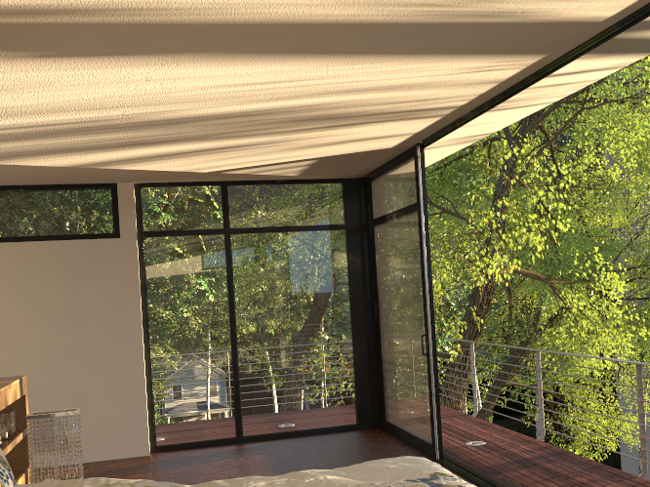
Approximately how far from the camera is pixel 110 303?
8050mm

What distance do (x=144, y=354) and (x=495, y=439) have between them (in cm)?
329

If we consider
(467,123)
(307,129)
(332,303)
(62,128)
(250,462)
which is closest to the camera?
(62,128)

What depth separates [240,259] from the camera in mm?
8384

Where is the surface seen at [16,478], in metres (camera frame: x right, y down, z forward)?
(-1.78, 1.37, 5.26)

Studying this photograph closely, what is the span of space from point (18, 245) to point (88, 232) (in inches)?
22.9

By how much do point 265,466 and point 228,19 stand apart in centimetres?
505

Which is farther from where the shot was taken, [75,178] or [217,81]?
[75,178]

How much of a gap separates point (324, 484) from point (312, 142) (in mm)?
2650

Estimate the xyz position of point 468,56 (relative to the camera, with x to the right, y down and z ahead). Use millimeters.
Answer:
(642, -835, 3827)

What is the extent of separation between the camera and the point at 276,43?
9.94 feet

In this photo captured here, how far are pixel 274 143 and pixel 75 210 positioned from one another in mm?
3414

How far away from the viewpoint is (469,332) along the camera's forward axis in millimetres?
11868

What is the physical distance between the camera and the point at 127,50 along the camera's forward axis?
2799 mm

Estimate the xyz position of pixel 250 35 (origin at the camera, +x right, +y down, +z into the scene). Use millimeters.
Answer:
(-234, -671, 2878)

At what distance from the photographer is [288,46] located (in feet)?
10.2

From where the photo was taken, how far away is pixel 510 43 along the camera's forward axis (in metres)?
3.72

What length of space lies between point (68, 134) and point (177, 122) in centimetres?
47

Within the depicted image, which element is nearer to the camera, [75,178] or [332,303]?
[75,178]

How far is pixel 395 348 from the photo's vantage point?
7.73 m

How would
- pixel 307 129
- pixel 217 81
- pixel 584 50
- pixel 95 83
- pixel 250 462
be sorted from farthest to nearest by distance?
pixel 250 462 > pixel 307 129 > pixel 584 50 > pixel 217 81 > pixel 95 83

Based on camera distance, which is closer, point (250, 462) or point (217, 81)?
point (217, 81)

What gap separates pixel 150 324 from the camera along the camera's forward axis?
26.9 feet
